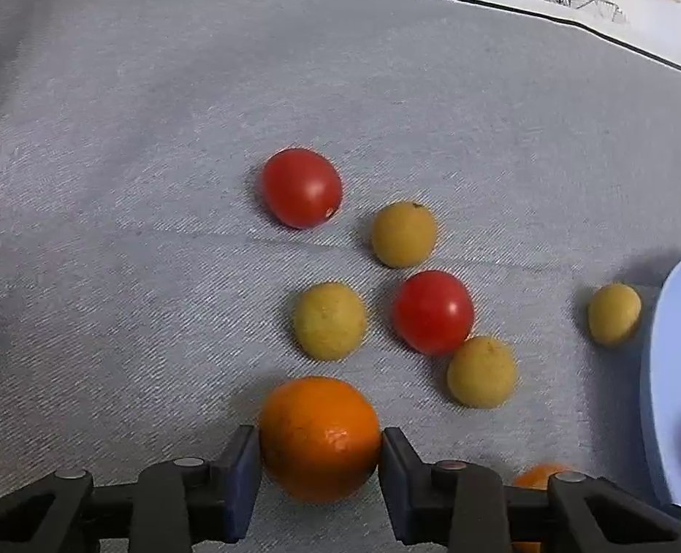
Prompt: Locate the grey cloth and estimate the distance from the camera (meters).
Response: (9, 259), 0.180 metres

